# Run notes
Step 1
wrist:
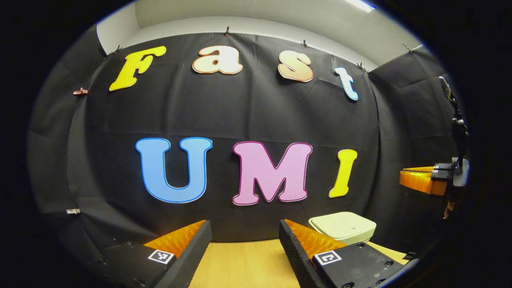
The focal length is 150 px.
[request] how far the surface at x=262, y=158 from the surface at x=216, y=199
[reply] 275 mm.
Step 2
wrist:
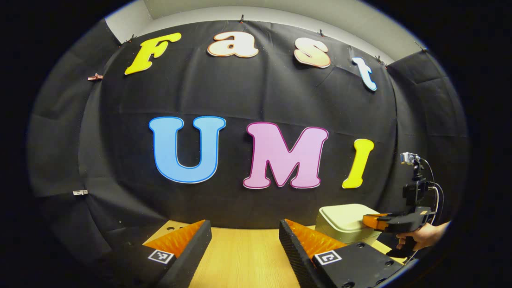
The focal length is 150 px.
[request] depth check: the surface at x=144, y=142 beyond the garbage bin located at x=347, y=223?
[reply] Yes.
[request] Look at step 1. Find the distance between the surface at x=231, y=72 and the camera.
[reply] 613 mm.
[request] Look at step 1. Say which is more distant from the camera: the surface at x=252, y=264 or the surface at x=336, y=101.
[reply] The surface at x=336, y=101.
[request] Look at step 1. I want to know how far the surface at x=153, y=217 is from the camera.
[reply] 495 mm.
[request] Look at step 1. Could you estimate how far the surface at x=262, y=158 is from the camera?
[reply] 600 mm.
